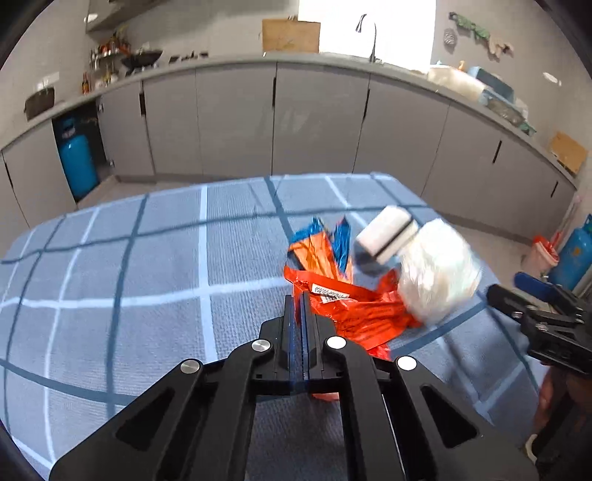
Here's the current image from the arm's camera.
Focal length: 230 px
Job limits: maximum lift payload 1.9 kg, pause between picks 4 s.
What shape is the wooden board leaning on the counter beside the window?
Roughly rectangular
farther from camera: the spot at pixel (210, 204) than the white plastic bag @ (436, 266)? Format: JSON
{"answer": true}
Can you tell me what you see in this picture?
A black gripper is in front of a table with a blue checked cloth, where crumpled wrappers and a whitish plastic bag lie in a pile, with grey kitchen cabinets and a counter behind.
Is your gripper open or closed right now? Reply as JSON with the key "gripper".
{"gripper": "closed"}
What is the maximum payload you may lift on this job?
The maximum lift payload is 1.9 kg.
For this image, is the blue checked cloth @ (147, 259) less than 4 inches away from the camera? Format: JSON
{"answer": false}
